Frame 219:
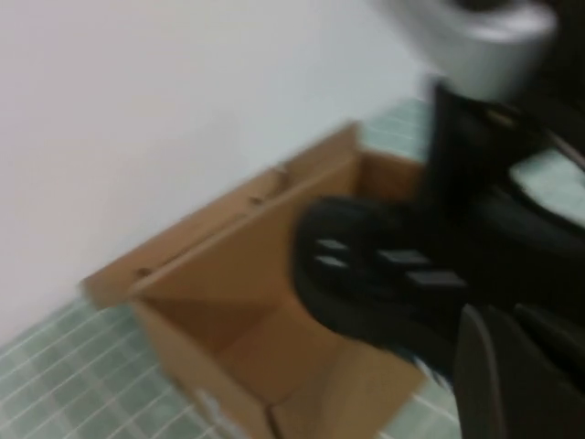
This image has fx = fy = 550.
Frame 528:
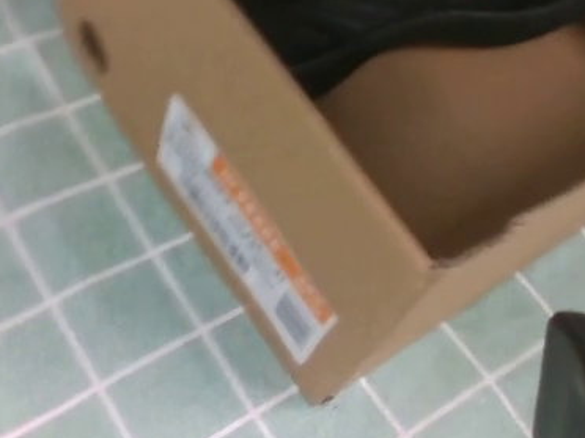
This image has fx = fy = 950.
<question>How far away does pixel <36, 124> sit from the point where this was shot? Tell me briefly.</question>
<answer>Estimated at 405 millimeters.</answer>
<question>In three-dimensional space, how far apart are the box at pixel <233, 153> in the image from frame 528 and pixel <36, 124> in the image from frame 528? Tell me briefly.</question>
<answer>approx 119 millimeters</answer>
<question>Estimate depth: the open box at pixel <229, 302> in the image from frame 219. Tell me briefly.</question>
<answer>Depth: 577 millimeters.</answer>
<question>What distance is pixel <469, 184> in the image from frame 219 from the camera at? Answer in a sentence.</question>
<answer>It's about 265 millimeters away.</answer>
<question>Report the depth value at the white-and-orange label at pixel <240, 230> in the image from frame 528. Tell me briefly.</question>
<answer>Close to 355 millimeters.</answer>
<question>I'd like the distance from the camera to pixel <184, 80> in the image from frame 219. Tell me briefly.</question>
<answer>About 731 millimeters from the camera.</answer>
